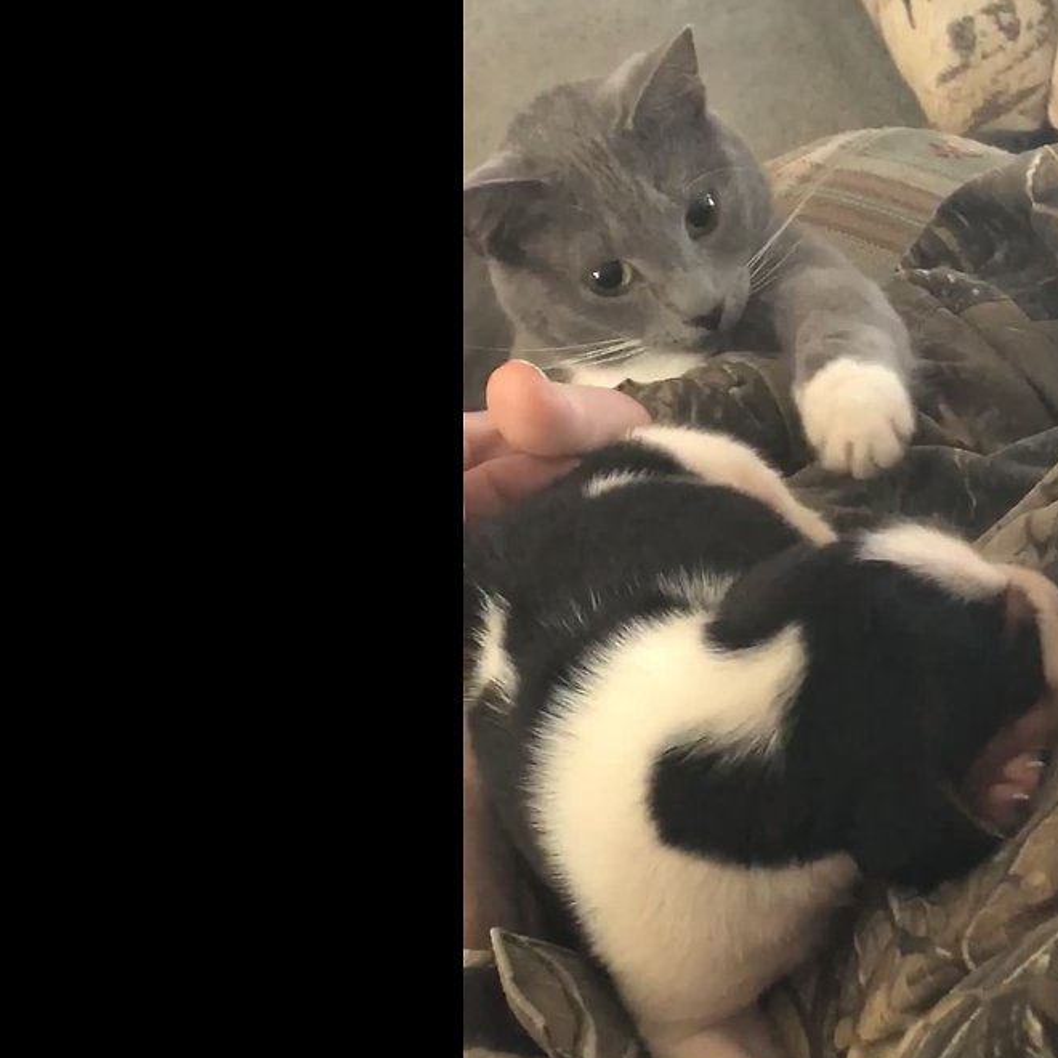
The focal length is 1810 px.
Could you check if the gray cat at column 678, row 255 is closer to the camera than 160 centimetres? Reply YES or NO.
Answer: YES
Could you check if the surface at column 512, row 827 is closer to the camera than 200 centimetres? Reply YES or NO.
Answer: YES
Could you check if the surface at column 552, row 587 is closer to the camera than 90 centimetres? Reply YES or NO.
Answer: YES
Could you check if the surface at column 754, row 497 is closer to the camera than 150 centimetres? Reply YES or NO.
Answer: YES
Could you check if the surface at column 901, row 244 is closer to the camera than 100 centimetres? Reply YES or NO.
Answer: YES
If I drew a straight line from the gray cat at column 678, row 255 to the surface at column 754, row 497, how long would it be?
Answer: approximately 10.1 centimetres
